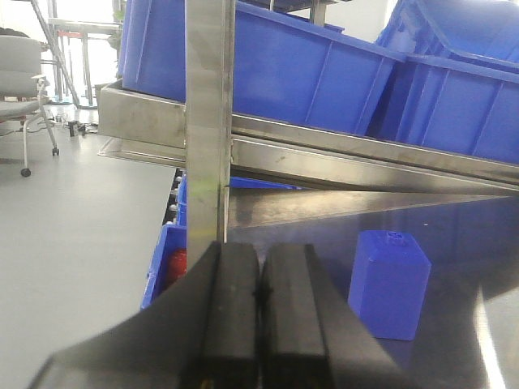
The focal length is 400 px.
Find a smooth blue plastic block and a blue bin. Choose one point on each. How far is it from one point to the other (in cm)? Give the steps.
Smooth blue plastic block: pixel (392, 267), depth ≈ 29.4 cm
Blue bin: pixel (446, 104), depth ≈ 67.6 cm
Difference across the image ≈ 29.5 cm
Depth difference = 67.6 - 29.4 = 38.2 cm
Distance = √(difference across the image² + depth difference²) = √(29.5² + 38.2²) = 48.3 cm
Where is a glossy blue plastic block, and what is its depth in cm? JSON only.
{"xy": [173, 235], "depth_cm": 118.9}
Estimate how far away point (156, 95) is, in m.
0.630
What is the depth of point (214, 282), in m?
0.093
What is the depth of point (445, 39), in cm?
66.9
